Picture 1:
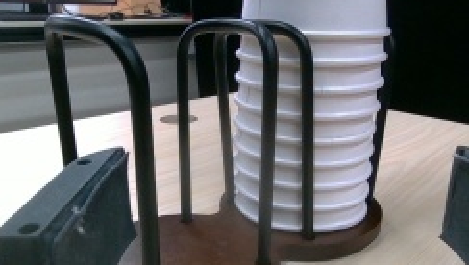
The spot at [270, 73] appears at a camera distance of 7.2 in.
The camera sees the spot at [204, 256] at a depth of 8.6 in.
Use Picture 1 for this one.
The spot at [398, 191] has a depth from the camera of 12.8 in.
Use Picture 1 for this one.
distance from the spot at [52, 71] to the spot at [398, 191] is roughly 10.4 in
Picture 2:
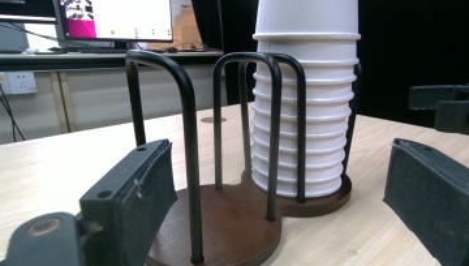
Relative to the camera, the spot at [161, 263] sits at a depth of 6.8 in.
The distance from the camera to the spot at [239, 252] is 7.0 in.
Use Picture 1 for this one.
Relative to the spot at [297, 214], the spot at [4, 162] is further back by 6.0 in.
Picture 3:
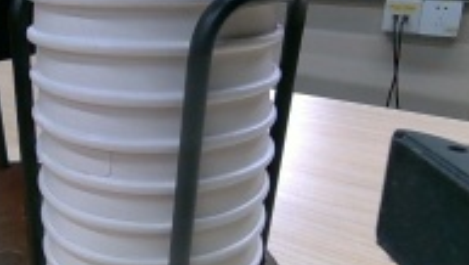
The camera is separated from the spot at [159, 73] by 5.9 in.
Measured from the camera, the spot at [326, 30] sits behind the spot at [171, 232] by 55.3 in.
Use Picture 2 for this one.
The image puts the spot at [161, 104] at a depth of 67.3 in.
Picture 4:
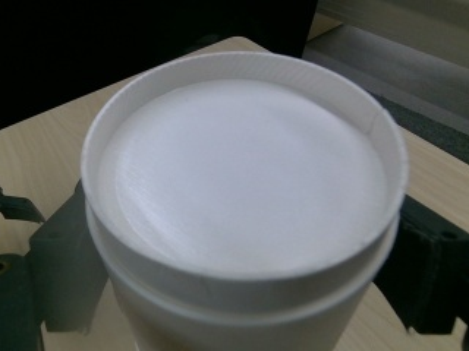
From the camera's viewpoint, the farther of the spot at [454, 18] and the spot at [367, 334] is the spot at [454, 18].
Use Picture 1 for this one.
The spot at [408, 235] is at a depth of 10.2 in.
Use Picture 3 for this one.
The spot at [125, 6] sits 5.5 in from the camera.
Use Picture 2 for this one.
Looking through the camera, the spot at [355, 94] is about 9.6 in away.
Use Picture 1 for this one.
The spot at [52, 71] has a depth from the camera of 7.0 in.
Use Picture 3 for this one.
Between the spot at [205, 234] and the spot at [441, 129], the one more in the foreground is the spot at [205, 234].
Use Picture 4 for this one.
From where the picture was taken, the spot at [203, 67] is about 3.6 in away.
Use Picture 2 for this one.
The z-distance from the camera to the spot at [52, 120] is 53.1 in.
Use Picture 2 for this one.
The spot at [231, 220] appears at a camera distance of 8.2 in.
